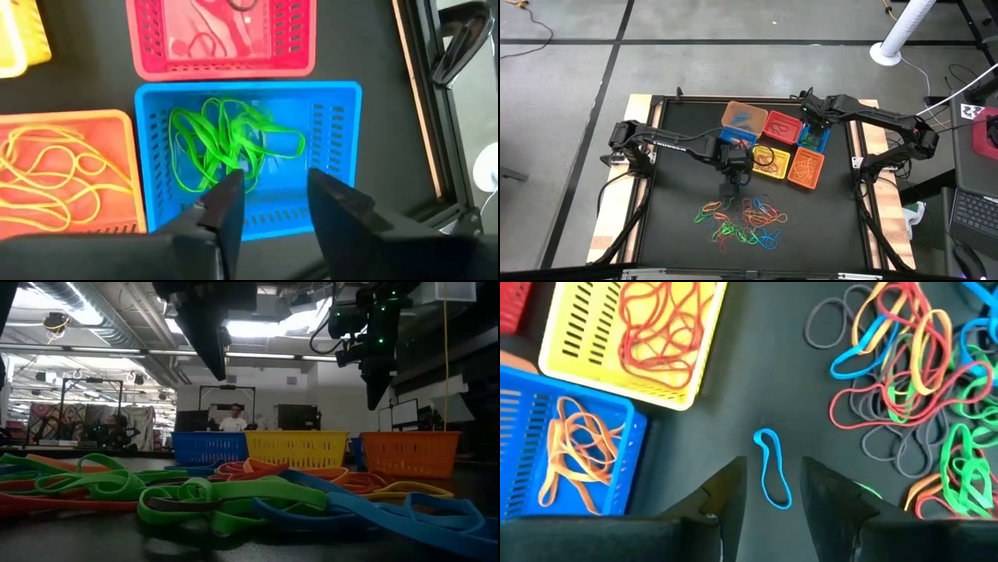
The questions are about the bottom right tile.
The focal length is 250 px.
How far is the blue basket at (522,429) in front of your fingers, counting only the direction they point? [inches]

3.9

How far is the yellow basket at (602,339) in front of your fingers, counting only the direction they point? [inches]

5.3

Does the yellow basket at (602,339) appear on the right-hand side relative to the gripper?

No

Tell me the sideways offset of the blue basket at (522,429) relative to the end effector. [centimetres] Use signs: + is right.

-20.4

